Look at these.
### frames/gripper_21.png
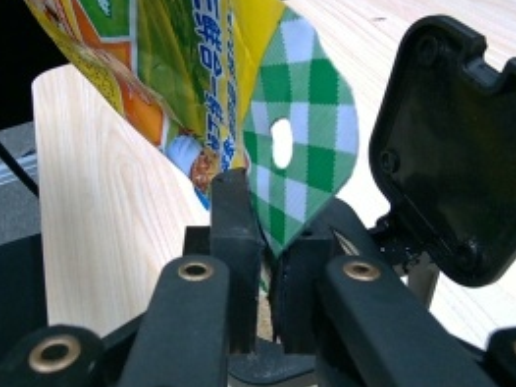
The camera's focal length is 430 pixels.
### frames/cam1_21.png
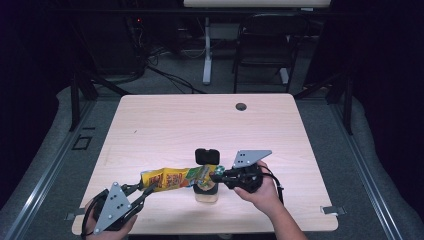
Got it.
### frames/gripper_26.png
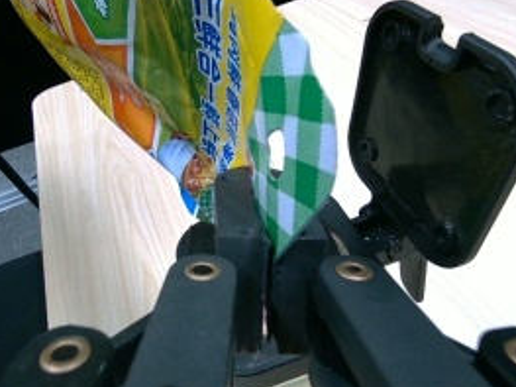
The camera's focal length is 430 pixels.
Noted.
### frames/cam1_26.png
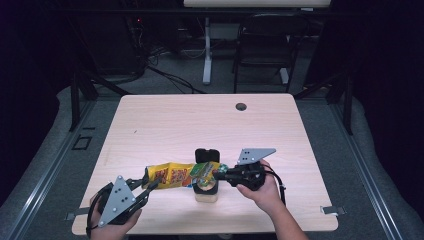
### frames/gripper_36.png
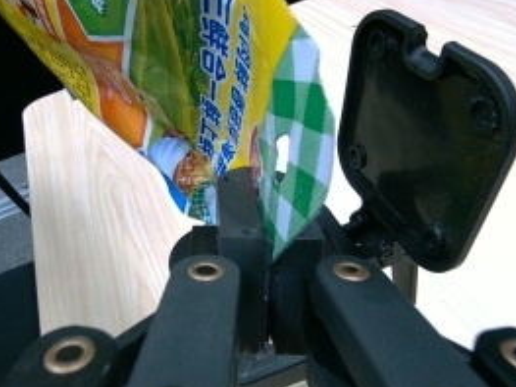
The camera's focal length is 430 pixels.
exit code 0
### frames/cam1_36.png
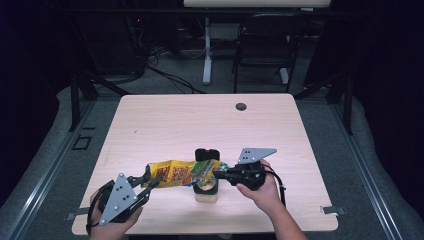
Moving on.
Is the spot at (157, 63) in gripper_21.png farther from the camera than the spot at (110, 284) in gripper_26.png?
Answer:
no
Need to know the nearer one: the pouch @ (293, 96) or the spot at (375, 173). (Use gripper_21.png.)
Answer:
pouch @ (293, 96)
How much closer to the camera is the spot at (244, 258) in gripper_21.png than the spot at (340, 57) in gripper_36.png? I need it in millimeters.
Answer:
356
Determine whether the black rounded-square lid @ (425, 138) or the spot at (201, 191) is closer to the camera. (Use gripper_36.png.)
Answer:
black rounded-square lid @ (425, 138)
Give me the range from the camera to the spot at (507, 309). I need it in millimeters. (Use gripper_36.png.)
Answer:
237
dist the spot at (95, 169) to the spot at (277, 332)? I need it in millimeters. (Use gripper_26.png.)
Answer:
316
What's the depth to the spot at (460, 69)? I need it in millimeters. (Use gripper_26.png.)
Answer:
121
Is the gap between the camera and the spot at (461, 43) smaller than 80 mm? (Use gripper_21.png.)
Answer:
no
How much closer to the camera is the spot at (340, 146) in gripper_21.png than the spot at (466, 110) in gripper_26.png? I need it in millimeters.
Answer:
51
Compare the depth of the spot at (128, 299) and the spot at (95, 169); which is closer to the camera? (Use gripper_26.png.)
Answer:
spot at (128, 299)
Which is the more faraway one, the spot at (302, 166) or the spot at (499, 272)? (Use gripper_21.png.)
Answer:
spot at (499, 272)
